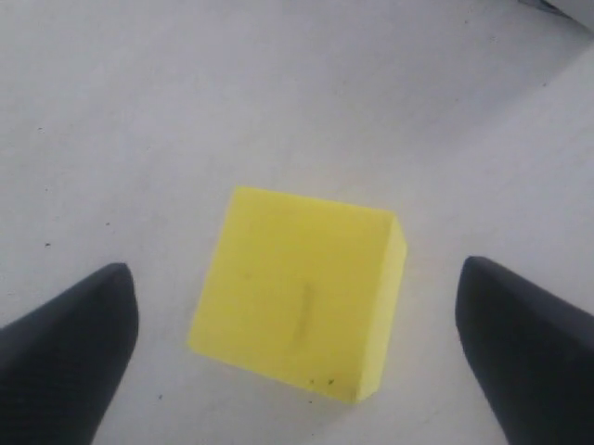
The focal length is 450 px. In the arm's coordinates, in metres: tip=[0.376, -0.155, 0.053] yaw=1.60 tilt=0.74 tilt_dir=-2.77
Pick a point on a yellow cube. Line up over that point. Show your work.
Yellow cube: pixel (298, 301)
Where the gripper would land: (306, 313)
Offset right in the picture ≈ -0.003 m
Offset up in the picture ≈ 0.004 m
Picture right, in the arm's axes = (cos(yaw), sin(yaw)) = (cos(1.60), sin(1.60)) = (-0.029, 1.000)
Picture up, in the arm's axes = (-sin(yaw), cos(yaw)) = (-1.000, -0.029)
Move = offset right × picture right + offset up × picture up = -0.003 × (-0.029, 1.000) + 0.004 × (-1.000, -0.029) = (-0.004, -0.003) m
Goal = tip + move = (0.376, -0.155) + (-0.004, -0.003) = (0.372, -0.158) m
Distance to move = √((-0.004)² + (-0.003)²) = 0.005 m
Already lined up (within 0.02 m)? 0.005 < 0.02, so yes
